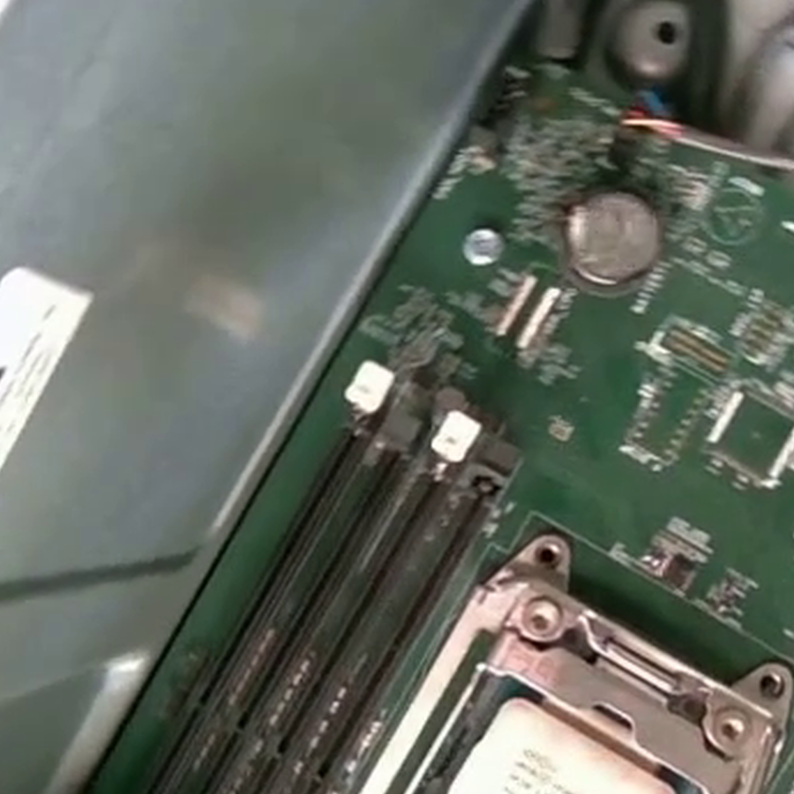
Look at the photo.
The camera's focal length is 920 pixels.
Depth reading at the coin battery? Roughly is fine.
20 cm

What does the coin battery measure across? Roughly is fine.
2 cm

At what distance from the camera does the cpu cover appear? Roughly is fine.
19 cm

